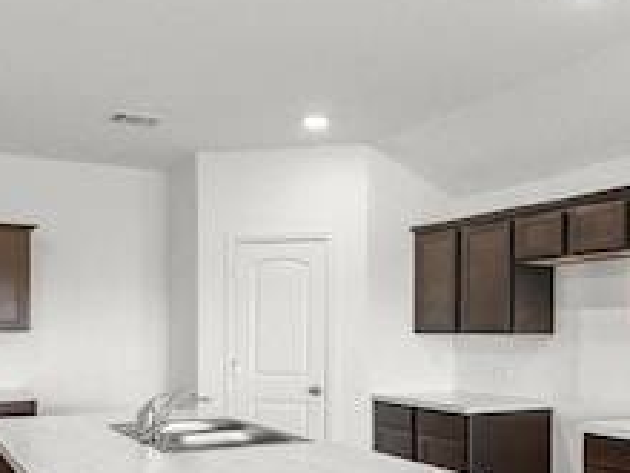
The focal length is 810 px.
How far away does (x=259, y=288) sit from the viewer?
5491mm

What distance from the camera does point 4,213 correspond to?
575 cm

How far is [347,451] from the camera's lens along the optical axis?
2.72 m

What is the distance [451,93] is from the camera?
4176 mm

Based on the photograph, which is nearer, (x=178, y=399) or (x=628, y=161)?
(x=178, y=399)

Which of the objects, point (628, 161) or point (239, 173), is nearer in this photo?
point (628, 161)

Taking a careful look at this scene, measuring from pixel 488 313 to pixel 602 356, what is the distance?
2.38 ft

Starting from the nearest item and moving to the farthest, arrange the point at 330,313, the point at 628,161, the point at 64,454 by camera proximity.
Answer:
the point at 64,454 < the point at 628,161 < the point at 330,313

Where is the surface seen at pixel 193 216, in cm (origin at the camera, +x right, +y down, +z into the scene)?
(-83, -12, 564)

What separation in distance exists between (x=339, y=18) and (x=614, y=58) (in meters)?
1.22

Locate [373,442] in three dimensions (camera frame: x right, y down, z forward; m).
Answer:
(0.39, 1.37, 5.21)

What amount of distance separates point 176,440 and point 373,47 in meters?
1.84

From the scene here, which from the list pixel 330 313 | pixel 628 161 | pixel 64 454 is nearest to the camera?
pixel 64 454

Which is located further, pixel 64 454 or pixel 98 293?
pixel 98 293

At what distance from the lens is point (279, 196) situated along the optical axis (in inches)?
217

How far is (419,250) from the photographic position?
17.9ft

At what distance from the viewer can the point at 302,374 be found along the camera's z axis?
5358mm

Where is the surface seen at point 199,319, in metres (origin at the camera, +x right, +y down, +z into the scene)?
(-0.78, 0.58, 5.44)

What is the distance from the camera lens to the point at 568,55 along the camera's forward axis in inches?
140

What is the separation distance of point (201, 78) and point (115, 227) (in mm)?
2358

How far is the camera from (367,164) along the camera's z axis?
5.38m

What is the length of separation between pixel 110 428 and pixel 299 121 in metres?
2.24

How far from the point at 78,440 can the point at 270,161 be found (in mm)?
2926
